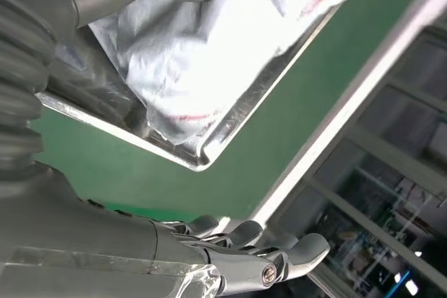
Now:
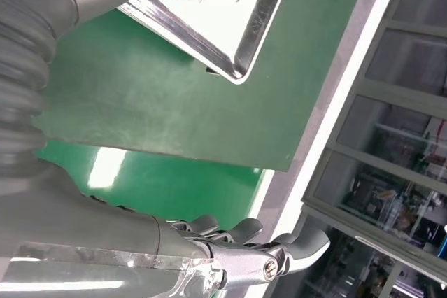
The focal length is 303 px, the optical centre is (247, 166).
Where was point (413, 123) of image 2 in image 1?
[390, 174]
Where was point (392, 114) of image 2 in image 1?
[373, 161]
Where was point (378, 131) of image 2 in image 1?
[357, 173]
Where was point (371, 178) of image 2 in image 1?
[338, 215]
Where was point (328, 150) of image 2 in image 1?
[304, 180]
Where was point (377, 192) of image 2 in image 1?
[340, 231]
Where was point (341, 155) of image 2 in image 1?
[314, 190]
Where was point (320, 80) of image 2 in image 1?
[299, 143]
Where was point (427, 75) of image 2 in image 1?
[413, 135]
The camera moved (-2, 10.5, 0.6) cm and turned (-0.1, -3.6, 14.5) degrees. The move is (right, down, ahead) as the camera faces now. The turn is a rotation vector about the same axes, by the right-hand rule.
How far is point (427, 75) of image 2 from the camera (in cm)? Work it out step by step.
Match in image 1: (413, 135)
Lens distortion: small
With the camera's turn undone = (413, 135) rotated by (0.1, 3.6, -14.5) degrees = (425, 89)
Parallax in y = 89 - 75 = 14 px
Pixels from centre = 89 - 166 = -77 px
Depth = (focal length · move down - pixels from centre · move ahead) / parallax = (303 · 10.5 - (-77) · 0.6) / 14 = (3181.5 - (-46.2)) / 14 = 3227.7 / 14 = 230.5 cm
